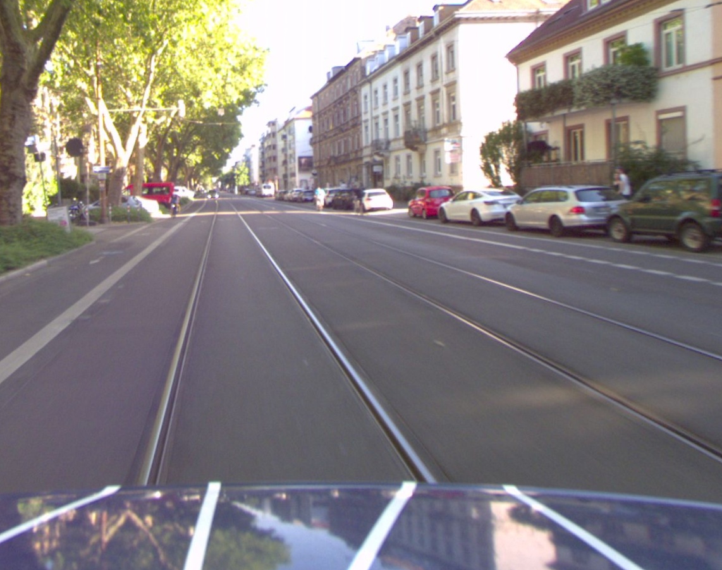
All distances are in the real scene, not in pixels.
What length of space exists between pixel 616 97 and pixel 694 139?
113 inches

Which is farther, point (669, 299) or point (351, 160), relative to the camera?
point (351, 160)

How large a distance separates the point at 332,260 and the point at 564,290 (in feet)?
16.3

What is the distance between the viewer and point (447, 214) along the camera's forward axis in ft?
84.1

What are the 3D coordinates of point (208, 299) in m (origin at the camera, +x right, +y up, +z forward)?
(-2.35, -0.24, 8.57)

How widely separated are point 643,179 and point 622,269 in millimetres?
11547

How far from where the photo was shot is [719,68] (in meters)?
21.0

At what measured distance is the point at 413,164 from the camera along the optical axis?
47.9 meters

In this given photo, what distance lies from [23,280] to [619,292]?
34.5 feet

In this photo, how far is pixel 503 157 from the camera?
3104cm

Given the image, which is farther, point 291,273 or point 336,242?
point 336,242

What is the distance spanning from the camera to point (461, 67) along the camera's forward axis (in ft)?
124

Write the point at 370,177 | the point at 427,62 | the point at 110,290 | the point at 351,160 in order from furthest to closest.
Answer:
the point at 351,160 > the point at 370,177 > the point at 427,62 > the point at 110,290

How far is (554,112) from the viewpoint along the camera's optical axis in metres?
26.9

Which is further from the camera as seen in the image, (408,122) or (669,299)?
(408,122)

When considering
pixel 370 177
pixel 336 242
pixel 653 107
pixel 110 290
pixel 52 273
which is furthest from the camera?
pixel 370 177

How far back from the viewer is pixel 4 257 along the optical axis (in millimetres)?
10407

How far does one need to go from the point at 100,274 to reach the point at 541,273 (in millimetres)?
8519

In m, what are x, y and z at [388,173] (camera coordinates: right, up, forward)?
(2.06, 10.40, 54.83)

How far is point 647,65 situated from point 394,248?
46.7ft

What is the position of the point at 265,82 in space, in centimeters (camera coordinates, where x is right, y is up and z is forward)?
(-822, 1726, 4722)

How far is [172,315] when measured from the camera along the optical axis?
7446mm

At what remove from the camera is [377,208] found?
3802 centimetres
